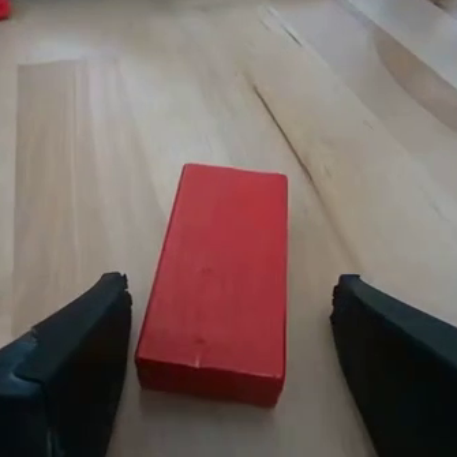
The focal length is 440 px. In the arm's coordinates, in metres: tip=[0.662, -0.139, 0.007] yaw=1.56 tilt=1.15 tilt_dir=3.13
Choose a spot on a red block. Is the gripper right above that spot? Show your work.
Red block: at (210, 348)
Spot straight below the gripper: (232, 294)
Offset right in the picture ≈ -0.006 m
Offset up in the picture ≈ -0.020 m
Picture right, in the arm's axes = (cos(yaw), sin(yaw)) = (cos(1.56), sin(1.56)) = (0.011, 1.000)
Picture up, in the arm's axes = (-sin(yaw), cos(yaw)) = (-1.000, 0.011)
Move = offset right * picture right + offset up * picture up = -0.006 * (0.011, 1.000) + (-0.020) * (-1.000, 0.011) = (0.020, -0.006) m
Goal = tip + move = (0.662, -0.139) + (0.020, -0.006) = (0.682, -0.145) m
Length of the move = sqrt(0.020^2 + (-0.006)^2) = 0.021 m
Lined up (within 0.02 m)? 0.021 >= 0.02, so no
